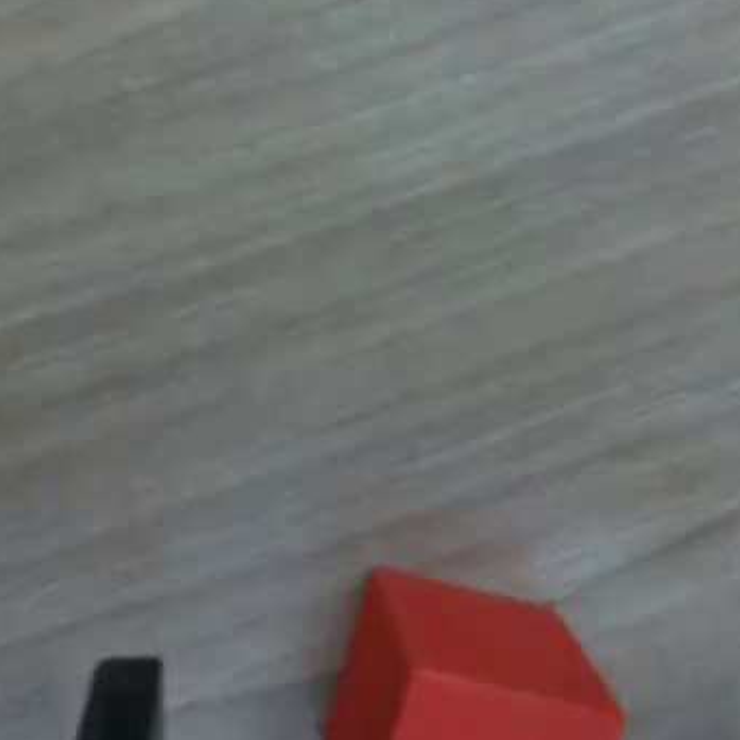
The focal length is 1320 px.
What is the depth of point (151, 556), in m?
0.166
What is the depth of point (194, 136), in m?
0.156
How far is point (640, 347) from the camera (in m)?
0.167
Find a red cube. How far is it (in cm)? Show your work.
Position in the image: (453, 671)
Endpoints: (347, 661), (590, 661)
Apparent size = 590 - 347 = 243 px
Real size ~ 2.9 cm
Depth = focal length * real size / apparent size = 1320 * 2.9 / 243 = 15.8 cm
